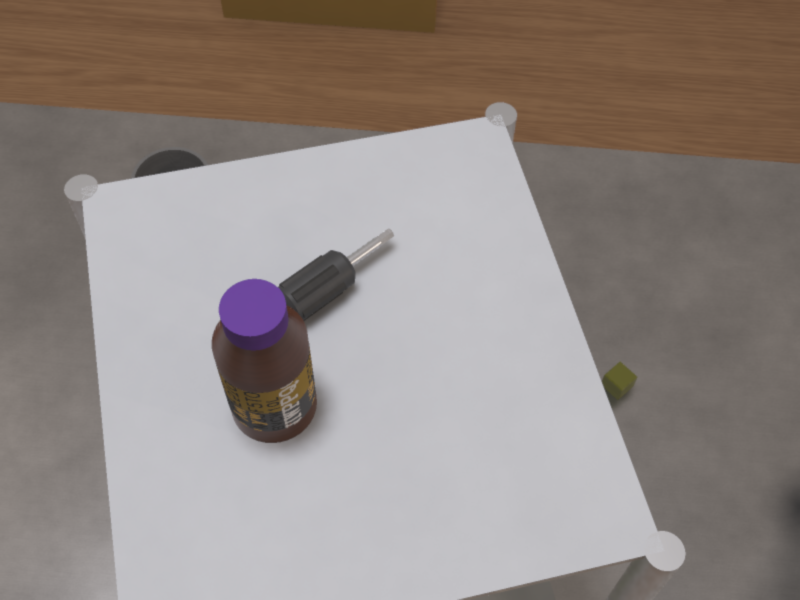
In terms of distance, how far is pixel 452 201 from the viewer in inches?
23.97

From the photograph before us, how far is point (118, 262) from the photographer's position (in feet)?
1.92

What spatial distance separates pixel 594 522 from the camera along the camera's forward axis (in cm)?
50.7

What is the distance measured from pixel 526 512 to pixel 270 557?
0.13 meters

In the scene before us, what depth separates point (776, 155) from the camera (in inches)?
82.20

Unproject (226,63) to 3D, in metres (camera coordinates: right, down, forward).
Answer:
(-0.377, -0.514, 2.208)

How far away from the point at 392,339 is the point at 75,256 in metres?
0.47

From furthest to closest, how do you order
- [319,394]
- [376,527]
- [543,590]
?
1. [543,590]
2. [319,394]
3. [376,527]

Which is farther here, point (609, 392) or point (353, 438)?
point (609, 392)

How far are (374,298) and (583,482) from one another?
0.503 feet

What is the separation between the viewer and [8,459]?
0.82 m

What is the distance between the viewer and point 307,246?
1.940 feet

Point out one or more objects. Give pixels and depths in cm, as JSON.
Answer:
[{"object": "bottle", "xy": [264, 362], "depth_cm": 46.2}]

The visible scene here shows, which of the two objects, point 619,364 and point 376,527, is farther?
point 619,364

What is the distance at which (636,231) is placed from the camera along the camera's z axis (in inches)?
37.07

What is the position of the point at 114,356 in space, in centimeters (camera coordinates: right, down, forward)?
(-15.5, 3.1, 55.3)

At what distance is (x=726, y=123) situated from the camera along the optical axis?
2131 millimetres

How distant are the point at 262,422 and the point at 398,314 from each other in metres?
0.11
